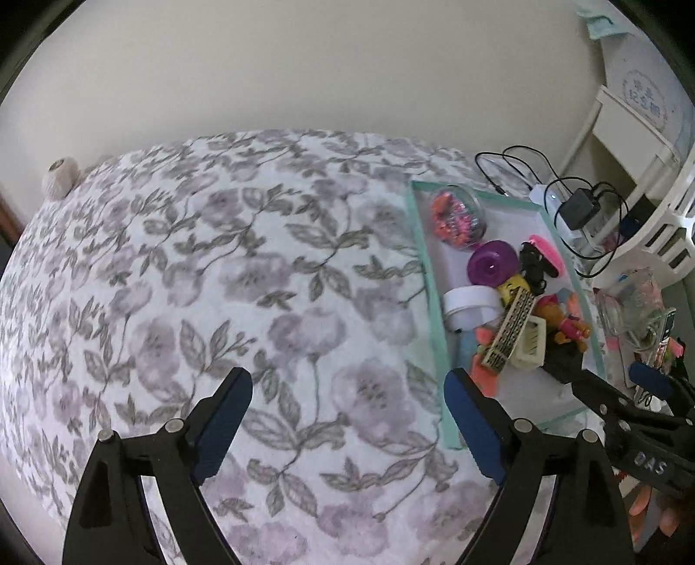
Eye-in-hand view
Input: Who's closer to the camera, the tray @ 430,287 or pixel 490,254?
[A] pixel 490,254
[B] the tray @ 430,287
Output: A
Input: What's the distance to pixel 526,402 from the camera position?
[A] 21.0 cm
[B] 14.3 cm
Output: A
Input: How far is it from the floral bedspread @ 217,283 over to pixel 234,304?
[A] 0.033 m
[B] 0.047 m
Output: A
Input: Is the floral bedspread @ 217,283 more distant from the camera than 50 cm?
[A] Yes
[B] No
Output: B
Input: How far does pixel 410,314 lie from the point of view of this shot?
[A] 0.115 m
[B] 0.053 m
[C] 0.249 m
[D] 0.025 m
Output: C
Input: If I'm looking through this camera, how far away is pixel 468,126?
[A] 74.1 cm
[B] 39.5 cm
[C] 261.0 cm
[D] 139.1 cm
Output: B
